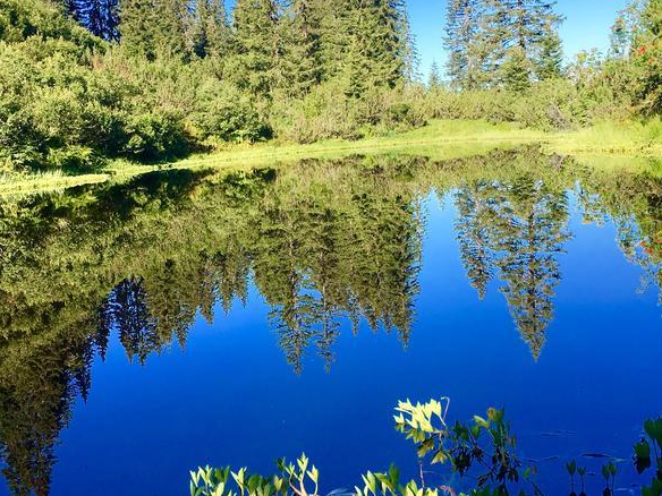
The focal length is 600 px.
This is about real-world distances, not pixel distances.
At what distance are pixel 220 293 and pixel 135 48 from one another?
69.9 meters

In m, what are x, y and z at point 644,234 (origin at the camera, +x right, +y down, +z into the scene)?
(7.25, -0.32, 14.55)

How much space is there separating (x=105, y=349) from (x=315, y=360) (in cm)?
354

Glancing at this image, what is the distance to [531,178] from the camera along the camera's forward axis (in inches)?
1027

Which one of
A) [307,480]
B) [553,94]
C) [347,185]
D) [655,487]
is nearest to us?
[655,487]

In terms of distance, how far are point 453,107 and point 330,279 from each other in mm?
59519

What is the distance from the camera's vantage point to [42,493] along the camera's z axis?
219 inches

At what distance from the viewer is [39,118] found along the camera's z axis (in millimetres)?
36684

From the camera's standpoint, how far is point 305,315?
1049 centimetres

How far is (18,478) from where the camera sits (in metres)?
5.87

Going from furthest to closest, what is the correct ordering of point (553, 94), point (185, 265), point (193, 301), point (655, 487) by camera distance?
1. point (553, 94)
2. point (185, 265)
3. point (193, 301)
4. point (655, 487)

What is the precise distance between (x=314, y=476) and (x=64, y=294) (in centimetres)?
953

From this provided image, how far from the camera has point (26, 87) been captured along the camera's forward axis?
38752 millimetres

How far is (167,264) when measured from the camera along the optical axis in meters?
14.7

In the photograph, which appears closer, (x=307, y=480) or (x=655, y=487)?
(x=655, y=487)

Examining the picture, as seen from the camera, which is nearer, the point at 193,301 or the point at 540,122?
the point at 193,301

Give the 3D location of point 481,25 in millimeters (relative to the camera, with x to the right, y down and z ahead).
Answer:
(19661, -29592, 80658)

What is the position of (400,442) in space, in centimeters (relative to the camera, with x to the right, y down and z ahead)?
(68, 193, 607)

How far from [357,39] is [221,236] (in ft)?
212

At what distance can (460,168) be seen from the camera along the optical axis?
111 feet

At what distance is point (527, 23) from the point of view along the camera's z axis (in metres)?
75.4

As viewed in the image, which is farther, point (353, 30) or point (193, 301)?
point (353, 30)

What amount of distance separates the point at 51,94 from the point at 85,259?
27999 mm
